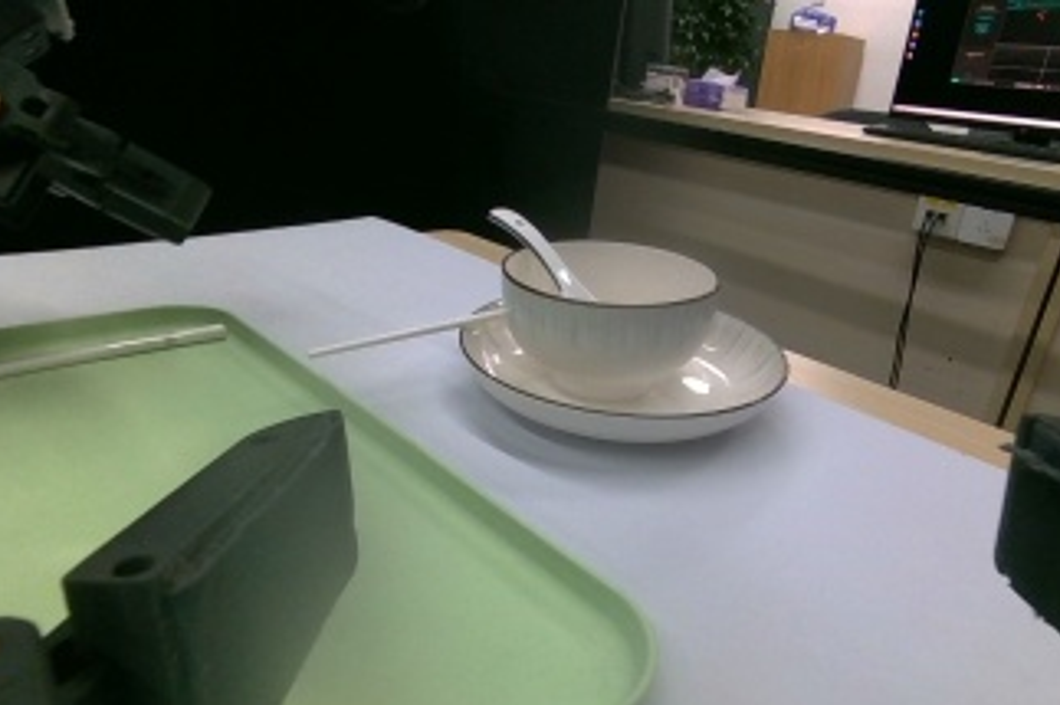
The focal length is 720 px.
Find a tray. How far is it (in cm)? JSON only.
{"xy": [477, 673], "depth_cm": 21.5}
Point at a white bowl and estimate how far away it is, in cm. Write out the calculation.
Pixel: (608, 345)
Opposite edges: (510, 319), (710, 319)
Apparent size = 710 - 510 = 200 px
Physical size ≈ 9.8 cm
Distance from the camera = focal length · physical size / apparent size = 720 · 9.8 / 200 = 35.3 cm
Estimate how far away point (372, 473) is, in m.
0.30
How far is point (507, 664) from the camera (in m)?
0.22
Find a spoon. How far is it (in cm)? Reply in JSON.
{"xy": [516, 224], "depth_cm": 39.9}
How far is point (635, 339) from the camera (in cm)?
33.6
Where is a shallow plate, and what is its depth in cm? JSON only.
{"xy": [733, 375], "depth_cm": 40.5}
